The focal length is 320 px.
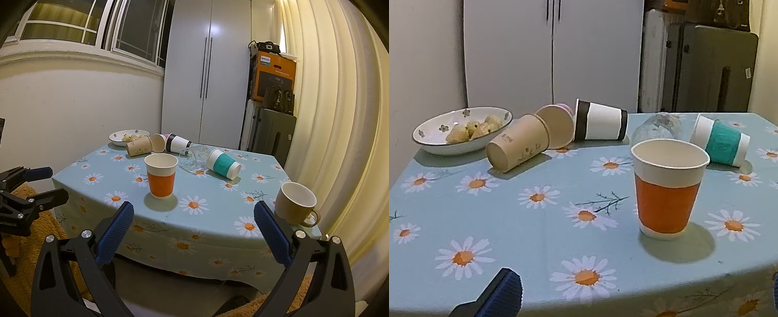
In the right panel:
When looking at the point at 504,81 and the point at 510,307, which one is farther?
the point at 504,81

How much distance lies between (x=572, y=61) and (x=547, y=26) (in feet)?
0.821

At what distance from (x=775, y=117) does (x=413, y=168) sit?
1425mm

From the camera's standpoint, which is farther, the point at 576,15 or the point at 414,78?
the point at 576,15

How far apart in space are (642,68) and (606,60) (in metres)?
0.224

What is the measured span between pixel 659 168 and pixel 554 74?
156.6cm

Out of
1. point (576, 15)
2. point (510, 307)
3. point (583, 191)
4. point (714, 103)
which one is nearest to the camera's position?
point (510, 307)

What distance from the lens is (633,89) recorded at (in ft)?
6.020

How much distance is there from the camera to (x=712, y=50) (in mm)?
1257

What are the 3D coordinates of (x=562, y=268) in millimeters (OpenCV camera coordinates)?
(-22, 103, 289)

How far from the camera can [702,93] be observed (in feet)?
4.443

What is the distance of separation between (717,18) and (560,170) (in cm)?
115.2

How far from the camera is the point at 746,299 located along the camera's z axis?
0.933 feet

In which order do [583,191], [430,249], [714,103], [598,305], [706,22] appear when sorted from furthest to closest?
[714,103] > [706,22] > [583,191] > [430,249] > [598,305]

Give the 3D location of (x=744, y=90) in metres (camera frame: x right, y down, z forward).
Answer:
(0.751, -0.339, 1.347)

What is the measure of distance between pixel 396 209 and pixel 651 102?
1558mm

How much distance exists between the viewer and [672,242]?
31.5cm

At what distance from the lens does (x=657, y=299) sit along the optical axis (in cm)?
26.1

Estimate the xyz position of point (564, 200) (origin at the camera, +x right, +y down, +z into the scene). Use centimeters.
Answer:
(-2.5, 5.2, 40.0)

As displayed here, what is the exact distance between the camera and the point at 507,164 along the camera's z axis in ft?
1.486

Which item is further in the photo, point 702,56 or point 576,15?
point 576,15

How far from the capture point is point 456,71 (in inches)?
63.28

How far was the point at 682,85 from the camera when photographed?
139.2 centimetres
